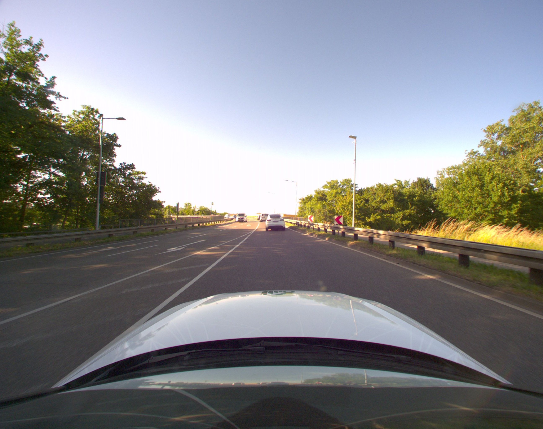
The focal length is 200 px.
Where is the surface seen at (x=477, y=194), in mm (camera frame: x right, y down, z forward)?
(30916, -2779, 31103)

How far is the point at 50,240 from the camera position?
31.6 ft

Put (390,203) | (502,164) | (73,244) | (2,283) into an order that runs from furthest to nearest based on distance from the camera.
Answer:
(502,164) → (390,203) → (73,244) → (2,283)

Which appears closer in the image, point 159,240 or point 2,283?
point 2,283

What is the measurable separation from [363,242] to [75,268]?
35.5ft

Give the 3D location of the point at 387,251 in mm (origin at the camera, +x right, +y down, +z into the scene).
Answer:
(4020, 1349, 7294)

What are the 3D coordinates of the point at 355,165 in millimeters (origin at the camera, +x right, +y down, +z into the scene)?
(7029, -4093, 17716)

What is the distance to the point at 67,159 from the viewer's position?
1100 cm

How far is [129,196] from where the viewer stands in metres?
19.7

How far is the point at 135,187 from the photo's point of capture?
18713 mm

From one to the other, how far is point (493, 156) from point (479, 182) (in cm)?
1980

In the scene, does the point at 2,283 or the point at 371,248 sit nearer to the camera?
the point at 2,283

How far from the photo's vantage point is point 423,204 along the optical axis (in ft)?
136

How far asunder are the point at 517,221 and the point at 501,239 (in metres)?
34.8

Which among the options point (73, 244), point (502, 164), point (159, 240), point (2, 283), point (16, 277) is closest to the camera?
point (2, 283)

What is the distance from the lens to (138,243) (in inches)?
473

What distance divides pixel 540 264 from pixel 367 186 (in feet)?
126

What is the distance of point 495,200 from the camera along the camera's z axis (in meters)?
29.2

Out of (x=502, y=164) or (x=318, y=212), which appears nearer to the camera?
(x=318, y=212)

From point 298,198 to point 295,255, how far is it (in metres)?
36.6

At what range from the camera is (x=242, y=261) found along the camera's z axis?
6.84 metres

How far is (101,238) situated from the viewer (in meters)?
12.2

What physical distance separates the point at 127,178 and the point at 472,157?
63866 mm
